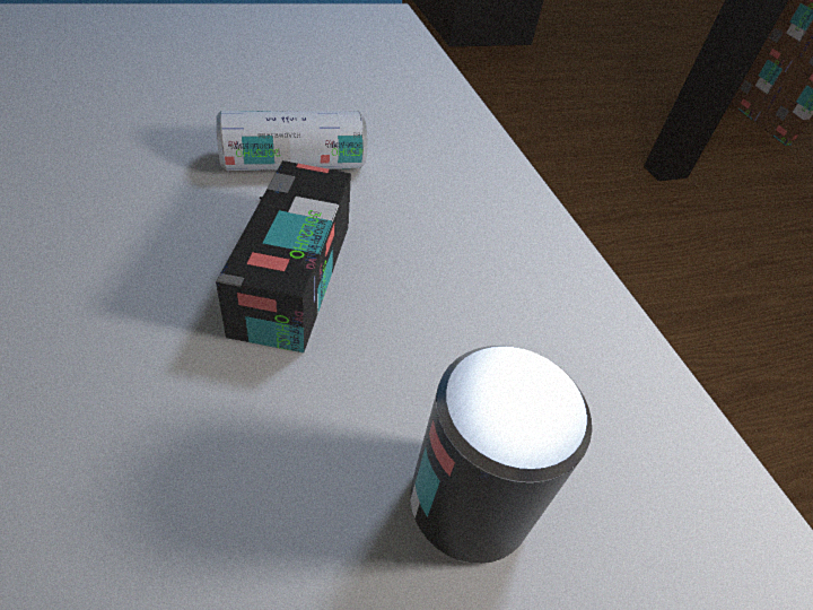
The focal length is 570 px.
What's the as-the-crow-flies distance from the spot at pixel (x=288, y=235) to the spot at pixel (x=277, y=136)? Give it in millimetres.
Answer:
Approx. 153 millimetres
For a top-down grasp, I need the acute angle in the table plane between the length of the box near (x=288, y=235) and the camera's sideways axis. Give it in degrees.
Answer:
Approx. 81°
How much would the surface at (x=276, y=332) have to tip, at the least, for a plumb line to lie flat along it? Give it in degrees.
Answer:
Approx. 0°
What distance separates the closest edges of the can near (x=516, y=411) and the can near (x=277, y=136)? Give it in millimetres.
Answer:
Approx. 293 millimetres
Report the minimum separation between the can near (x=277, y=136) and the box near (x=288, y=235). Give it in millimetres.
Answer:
Approx. 52 millimetres
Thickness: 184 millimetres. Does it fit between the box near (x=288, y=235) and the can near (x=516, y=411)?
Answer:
No
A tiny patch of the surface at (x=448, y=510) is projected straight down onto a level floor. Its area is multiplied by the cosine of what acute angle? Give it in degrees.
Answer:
Approx. 90°
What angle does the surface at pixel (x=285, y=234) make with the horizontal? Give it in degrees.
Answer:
Approx. 0°
